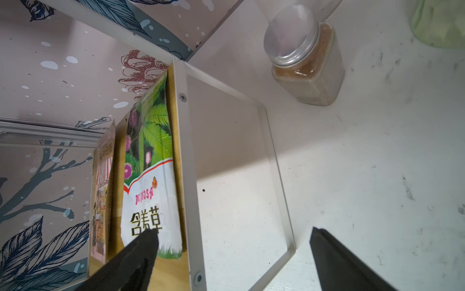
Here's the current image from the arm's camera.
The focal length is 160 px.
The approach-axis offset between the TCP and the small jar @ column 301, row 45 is 8.1 cm.
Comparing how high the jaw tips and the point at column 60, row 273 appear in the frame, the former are higher.
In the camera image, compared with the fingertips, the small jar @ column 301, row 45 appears higher.
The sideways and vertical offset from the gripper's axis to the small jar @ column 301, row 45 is 5.1 cm to the right and 9.5 cm up.
